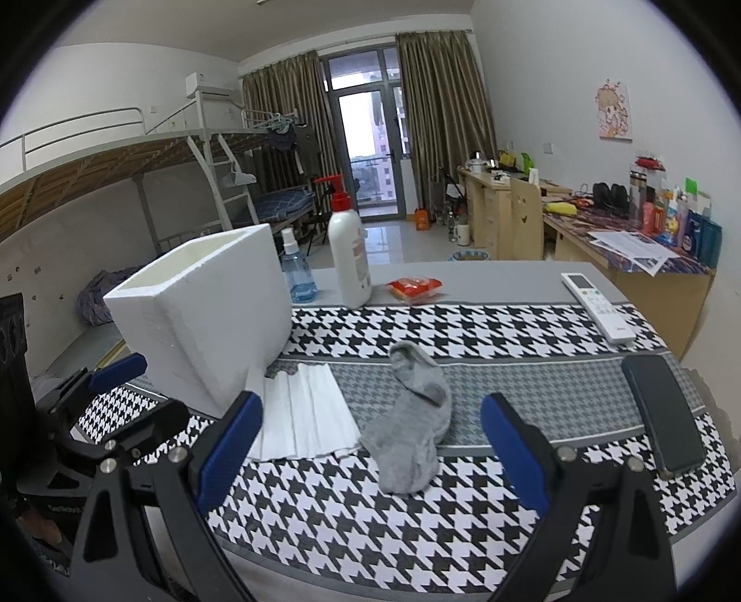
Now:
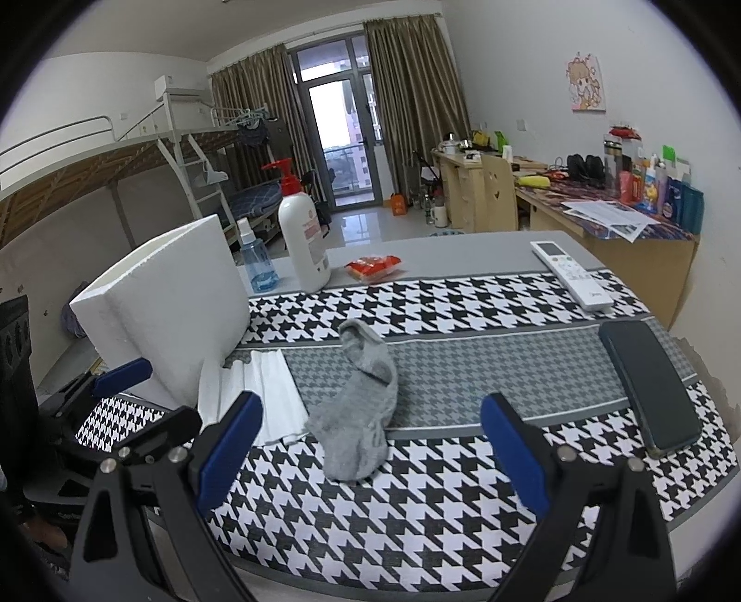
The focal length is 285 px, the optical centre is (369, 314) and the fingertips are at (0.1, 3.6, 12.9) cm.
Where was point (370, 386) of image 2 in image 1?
[419, 406]
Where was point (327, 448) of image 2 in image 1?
[381, 463]
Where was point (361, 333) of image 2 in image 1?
[412, 355]
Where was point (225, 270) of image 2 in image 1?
[273, 280]
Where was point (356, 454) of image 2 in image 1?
[411, 469]
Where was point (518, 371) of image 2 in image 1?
[551, 397]
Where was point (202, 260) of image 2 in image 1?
[252, 269]
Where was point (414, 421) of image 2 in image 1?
[460, 439]
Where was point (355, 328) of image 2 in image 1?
[407, 350]
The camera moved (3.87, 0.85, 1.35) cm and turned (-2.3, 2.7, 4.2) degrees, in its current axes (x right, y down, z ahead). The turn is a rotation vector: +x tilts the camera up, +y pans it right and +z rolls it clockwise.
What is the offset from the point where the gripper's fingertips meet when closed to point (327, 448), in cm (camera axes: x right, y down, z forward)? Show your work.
In image 1: (381, 463)
Lens distortion: too large to triangulate
Depth ≈ 19.1 cm
Right of the camera ≈ -3.1 cm
Down from the camera ≈ 9.9 cm
Offset = (right, down, depth) − fingertips = (-3.1, 9.9, 19.1) − (0.1, 3.6, 12.9) = (-3.2, 6.3, 6.2) cm
Between the fingers? no
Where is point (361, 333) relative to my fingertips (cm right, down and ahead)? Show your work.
In image 1: (412, 355)
Lens distortion: small
With the camera's turn undone = (412, 355) rotated by (2.3, -2.7, -4.2) degrees = (401, 340)
Shift in x = 401 − 361 = 40 px
Pixels from centre = 401 − 369 = 32 px
Depth = (focal length × move right − pixels from centre × move ahead) ÷ shift = (285 × 3.87 − 32 × 1.35) ÷ 40 = (1102.95 − 43.2) ÷ 40 = 1059.75 ÷ 40 = 26.5 cm
Right of the camera = (x − centre x) × depth ÷ focal length = (361 − 369) × 26.5 ÷ 285 = -0.7 cm
Down from the camera = (y − centre y) × depth ÷ focal length = (333 − 314) × 26.5 ÷ 285 = 1.8 cm
Offset = (right, down, depth) − fingertips = (-0.7, 1.8, 26.5) − (0.1, 3.6, 12.9) = (-0.8, -1.8, 13.6) cm
Between the fingers? no
